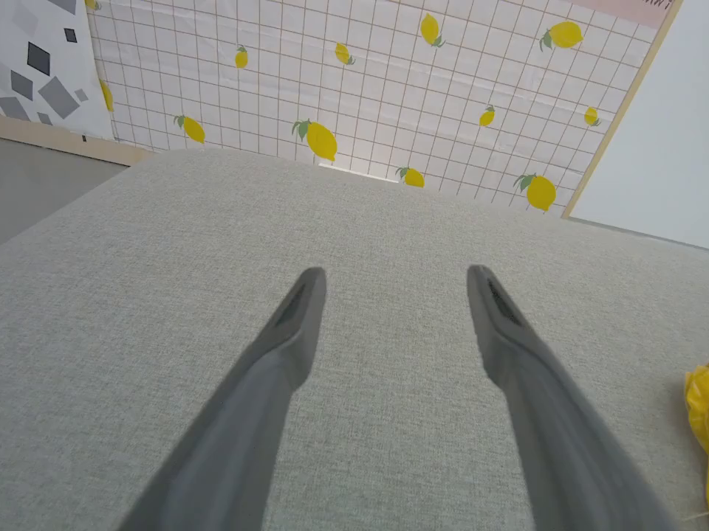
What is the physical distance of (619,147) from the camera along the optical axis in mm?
925

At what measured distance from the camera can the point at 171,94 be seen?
2.985ft

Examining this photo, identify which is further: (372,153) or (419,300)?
(372,153)

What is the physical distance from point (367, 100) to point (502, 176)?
1.287 ft

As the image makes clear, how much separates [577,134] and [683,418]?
0.794 m

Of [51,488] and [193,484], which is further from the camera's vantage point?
[51,488]

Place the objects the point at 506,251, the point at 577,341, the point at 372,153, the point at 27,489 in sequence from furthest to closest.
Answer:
the point at 372,153 > the point at 506,251 > the point at 577,341 > the point at 27,489

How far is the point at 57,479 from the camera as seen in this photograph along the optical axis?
6.36 inches

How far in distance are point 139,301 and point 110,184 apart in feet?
0.660

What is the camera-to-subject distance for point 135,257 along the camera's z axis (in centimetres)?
27.7

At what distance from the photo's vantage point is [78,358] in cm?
20.8

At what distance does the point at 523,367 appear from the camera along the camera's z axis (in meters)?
0.071

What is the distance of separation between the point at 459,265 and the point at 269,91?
759mm

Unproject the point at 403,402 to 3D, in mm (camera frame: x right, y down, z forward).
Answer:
(28, 78, 205)

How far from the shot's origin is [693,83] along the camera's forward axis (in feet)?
2.631

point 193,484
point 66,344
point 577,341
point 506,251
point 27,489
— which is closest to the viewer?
point 193,484

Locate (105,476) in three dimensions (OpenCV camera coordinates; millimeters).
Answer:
(-110, 93, 165)

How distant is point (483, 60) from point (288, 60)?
1.435 ft

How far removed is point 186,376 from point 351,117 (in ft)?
2.606

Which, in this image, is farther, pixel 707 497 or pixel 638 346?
pixel 638 346

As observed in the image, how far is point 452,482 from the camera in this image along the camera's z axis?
6.91 inches

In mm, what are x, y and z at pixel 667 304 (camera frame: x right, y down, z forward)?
(285, 37, 302)

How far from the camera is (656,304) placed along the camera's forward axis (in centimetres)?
30.1
